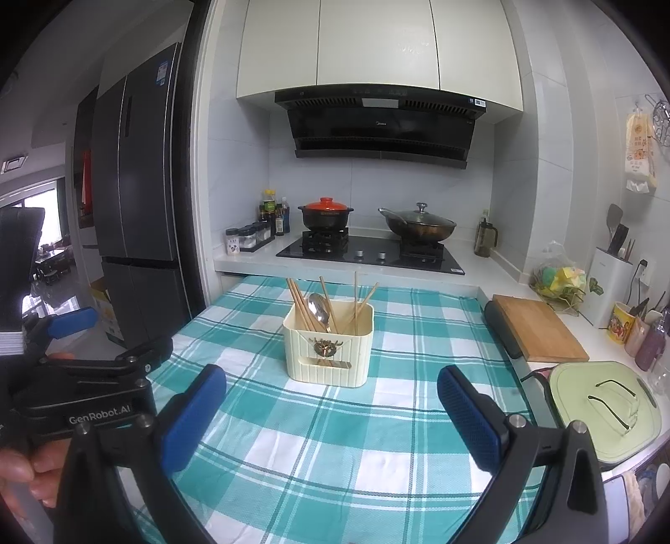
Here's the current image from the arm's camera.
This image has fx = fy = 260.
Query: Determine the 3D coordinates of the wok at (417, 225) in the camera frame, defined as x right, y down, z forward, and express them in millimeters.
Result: [343, -250, 950]
